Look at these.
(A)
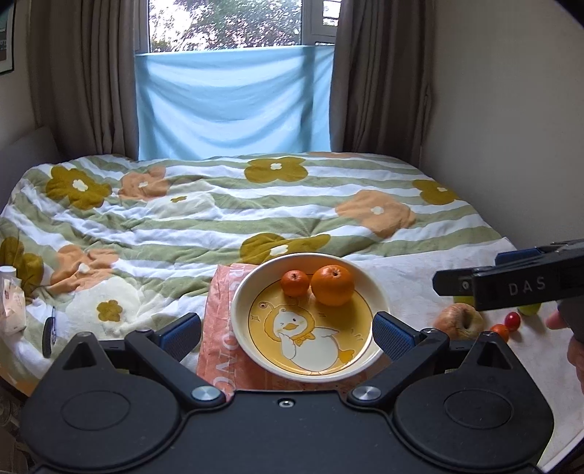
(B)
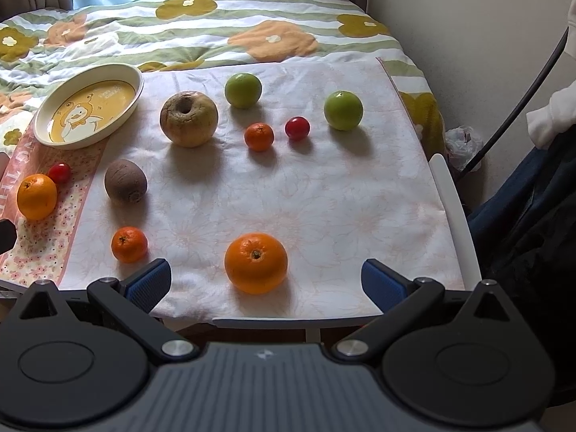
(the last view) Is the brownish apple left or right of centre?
left
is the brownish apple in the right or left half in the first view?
right
